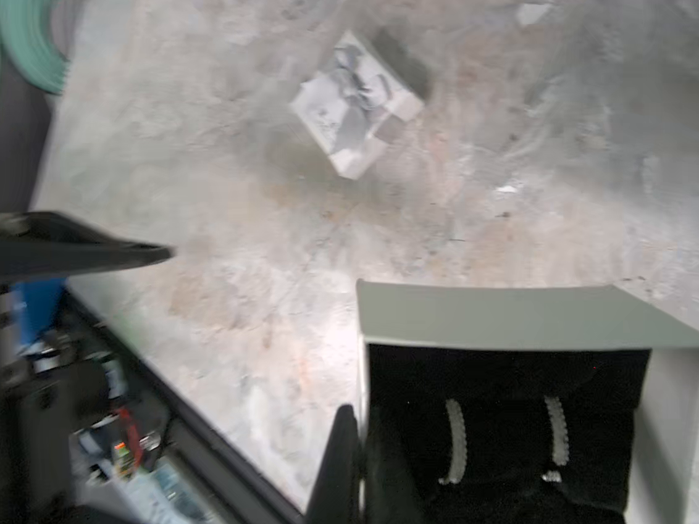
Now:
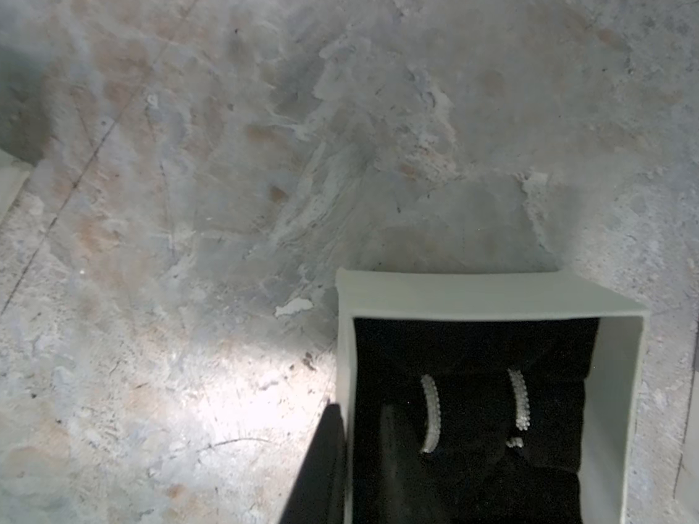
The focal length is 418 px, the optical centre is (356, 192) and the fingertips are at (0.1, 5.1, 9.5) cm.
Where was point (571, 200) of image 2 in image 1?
[671, 175]
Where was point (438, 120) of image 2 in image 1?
[602, 119]
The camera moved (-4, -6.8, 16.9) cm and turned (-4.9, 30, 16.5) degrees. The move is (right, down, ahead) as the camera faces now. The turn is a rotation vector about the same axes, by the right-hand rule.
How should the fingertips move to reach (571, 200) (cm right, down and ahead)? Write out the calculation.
Match in image 1: (671, 175)
Lens distortion: small
Corrected for the turn = (671, 175) rotated by (4.9, -30, -16.5) degrees = (393, 101)
Parallax in x = 393 - 571 = -178 px
Pixels from centre = 393 - 356 = 37 px
Depth = (focal length * move right - pixels from centre * move ahead) / parallax = (418 * (-4) - 37 * 16.9) / (-178) = (-1672 - 625.3) / (-178) = -2297.3 / (-178) = 12.9 cm
Right of the camera = (x - centre x) * depth / focal length = (571 - 356) * 12.9 / 418 = 6.6 cm
Down from the camera = (y - centre y) * depth / focal length = (200 - 192) * 12.9 / 418 = 0.2 cm
Offset = (right, down, depth) - fingertips = (6.6, 0.2, 12.9) - (0.1, 5.1, 9.5) = (6.5, -4.9, 3.4) cm
Between the fingers? no
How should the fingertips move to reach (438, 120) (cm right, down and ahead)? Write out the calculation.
Match in image 1: (602, 119)
Lens distortion: small
Corrected for the turn = (602, 119) rotated by (4.9, -30, -16.5) degrees = (333, 63)
Parallax in x = 333 - 438 = -105 px
Pixels from centre = 333 - 356 = -23 px
Depth = (focal length * move right - pixels from centre * move ahead) / parallax = (418 * (-4) - (-23) * 16.9) / (-105) = (-1672 - (-388.7)) / (-105) = -1283.3 / (-105) = 12.2 cm
Right of the camera = (x - centre x) * depth / focal length = (438 - 356) * 12.2 / 418 = 2.4 cm
Down from the camera = (y - centre y) * depth / focal length = (120 - 192) * 12.2 / 418 = -2.1 cm
Offset = (right, down, depth) - fingertips = (2.4, -2.1, 12.2) - (0.1, 5.1, 9.5) = (2.3, -7.2, 2.7) cm
Between the fingers? no
